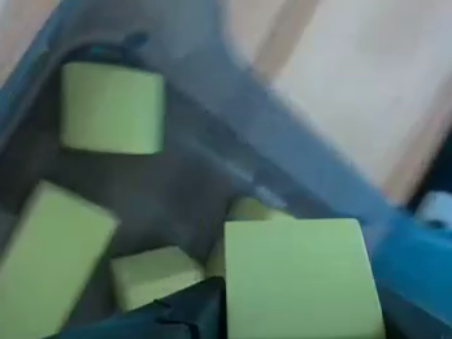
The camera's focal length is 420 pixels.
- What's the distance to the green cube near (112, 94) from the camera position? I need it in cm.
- 15.0 cm.
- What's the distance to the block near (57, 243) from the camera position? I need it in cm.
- 16.1 cm.
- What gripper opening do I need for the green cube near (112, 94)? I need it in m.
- 0.037 m.
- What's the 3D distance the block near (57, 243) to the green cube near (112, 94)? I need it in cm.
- 6.0 cm.
